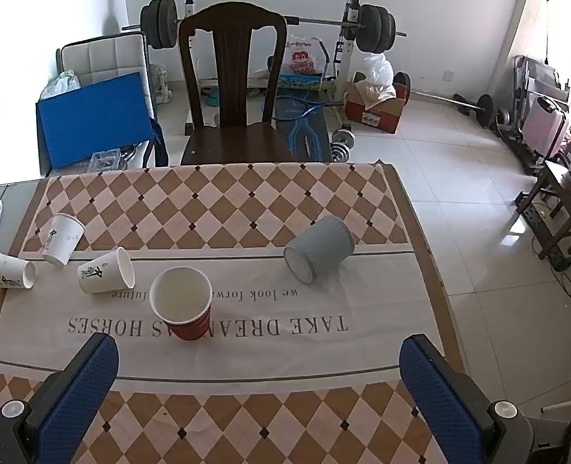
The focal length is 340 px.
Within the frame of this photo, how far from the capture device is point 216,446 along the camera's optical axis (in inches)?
16.24

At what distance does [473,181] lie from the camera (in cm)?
201.6

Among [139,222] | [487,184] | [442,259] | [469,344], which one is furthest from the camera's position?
[487,184]

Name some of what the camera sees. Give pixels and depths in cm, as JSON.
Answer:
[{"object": "grey ribbed cup", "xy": [318, 247], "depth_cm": 55.8}, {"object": "red paper cup", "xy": [183, 302], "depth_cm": 47.0}, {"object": "barbell rack", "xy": [352, 3], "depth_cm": 172.3}]

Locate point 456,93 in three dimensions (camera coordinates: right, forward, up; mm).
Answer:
(1560, 2596, 1242)

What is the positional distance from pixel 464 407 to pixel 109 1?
7.657 ft

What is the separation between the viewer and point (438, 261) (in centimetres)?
157.7

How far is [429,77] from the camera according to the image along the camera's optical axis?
2480mm

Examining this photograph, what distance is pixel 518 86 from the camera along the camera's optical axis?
223.1cm

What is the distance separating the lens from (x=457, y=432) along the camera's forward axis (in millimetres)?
73

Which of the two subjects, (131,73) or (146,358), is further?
(131,73)

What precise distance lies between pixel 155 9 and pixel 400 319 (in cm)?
194.9

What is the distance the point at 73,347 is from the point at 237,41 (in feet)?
3.909

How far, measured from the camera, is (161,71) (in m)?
2.168

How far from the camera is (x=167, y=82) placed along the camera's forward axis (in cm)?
231.2

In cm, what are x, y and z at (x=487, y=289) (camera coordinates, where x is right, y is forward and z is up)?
(103.3, 149.4, -28.5)

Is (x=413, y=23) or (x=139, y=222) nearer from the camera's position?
(x=139, y=222)

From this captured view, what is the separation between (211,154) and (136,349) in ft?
3.155
